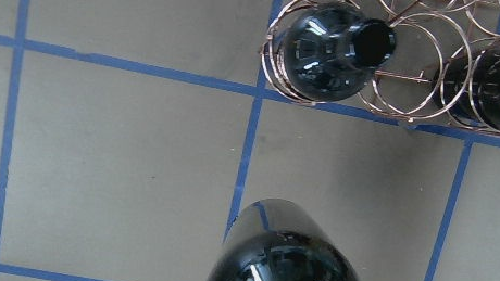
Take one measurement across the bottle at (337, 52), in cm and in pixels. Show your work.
True size ≈ 6.8 cm
Opposite edges: (300, 16), (366, 81)
Apparent size = √((366 - 300)² + (81 - 16)²) = 93 px
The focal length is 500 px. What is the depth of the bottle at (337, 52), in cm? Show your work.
Depth = focal length × true size / apparent size = 500 × 6.8 / 93 = 36.6 cm
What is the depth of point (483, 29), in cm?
52.2
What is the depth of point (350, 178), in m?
0.554
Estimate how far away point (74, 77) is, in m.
0.510
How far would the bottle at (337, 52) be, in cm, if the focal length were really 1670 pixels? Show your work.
Depth = focal length × true size / apparent size = 1670 × 6.8 / 93 = 122.1 cm
